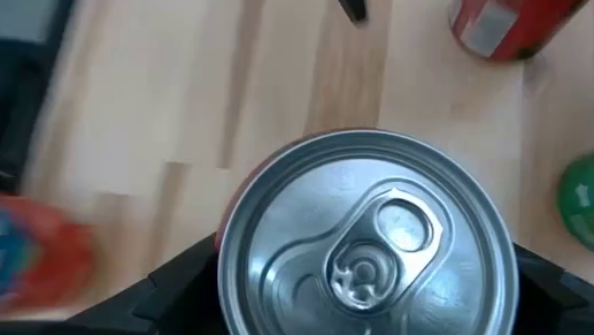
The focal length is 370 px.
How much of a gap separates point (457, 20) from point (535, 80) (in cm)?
6.3

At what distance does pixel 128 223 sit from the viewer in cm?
23.4

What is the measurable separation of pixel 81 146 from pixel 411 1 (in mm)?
246

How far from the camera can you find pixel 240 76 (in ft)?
0.837

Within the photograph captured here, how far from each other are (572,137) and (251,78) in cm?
20.3

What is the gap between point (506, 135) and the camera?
0.226 m

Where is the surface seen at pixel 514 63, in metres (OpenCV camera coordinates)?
(0.138, -0.066, 0.238)

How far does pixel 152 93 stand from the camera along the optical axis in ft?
0.848

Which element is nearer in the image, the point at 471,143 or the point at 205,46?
the point at 471,143

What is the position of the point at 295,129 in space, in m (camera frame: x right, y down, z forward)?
(-0.001, -0.024, 0.241)

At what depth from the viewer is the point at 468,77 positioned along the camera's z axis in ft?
0.782

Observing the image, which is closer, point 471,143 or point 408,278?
point 408,278

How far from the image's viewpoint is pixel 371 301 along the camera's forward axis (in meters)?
0.067

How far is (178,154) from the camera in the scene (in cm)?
24.4

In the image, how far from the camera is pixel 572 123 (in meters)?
0.223

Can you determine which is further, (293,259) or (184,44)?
(184,44)

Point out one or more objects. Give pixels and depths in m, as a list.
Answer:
- red can [367, 266]: 0.069 m

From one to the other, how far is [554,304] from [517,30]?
18.3 centimetres
